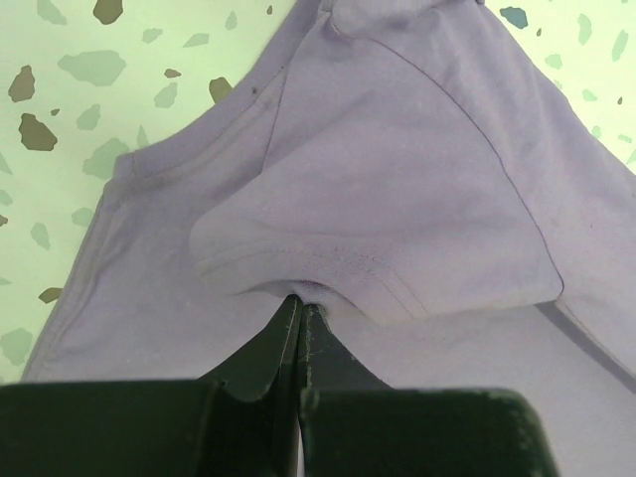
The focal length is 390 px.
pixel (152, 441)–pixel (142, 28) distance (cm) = 24.6
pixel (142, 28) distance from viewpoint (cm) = 21.5
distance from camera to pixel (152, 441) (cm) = 3.0
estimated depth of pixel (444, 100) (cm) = 21.0
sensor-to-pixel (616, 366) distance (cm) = 27.2
